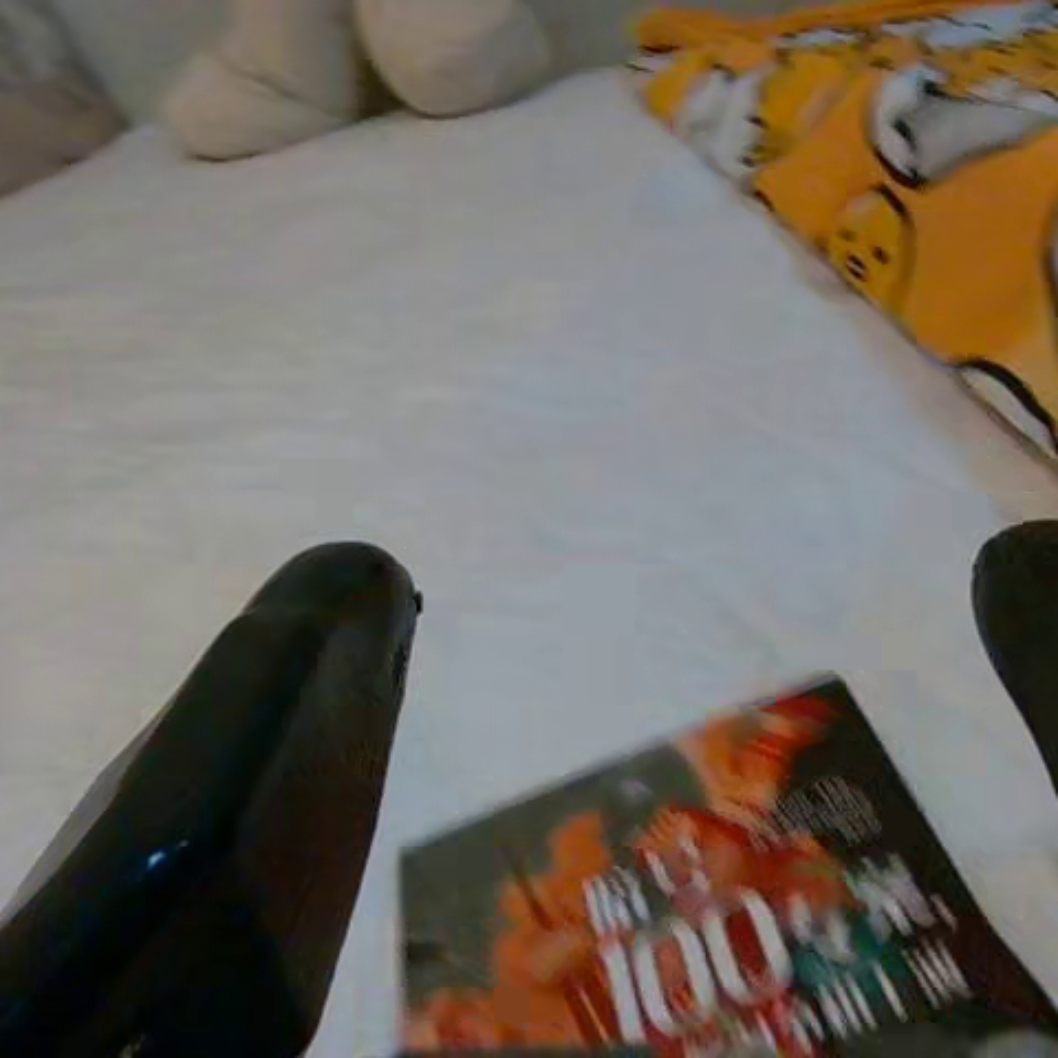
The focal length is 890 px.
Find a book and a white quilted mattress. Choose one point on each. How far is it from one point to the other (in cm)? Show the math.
Book: pixel (739, 887), depth: about 21.6 cm
White quilted mattress: pixel (505, 347), depth: about 52.4 cm
Gap in the image plane: about 21.7 cm
Depth gap = 52.4 - 21.6 = 30.8 cm
Distance = sqrt(gap in the image plane^2 + depth gap^2) = sqrt(21.7^2 + 30.8^2) = 37.7 cm
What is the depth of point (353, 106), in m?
1.046
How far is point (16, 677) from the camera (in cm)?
36.6
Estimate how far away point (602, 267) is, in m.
0.593
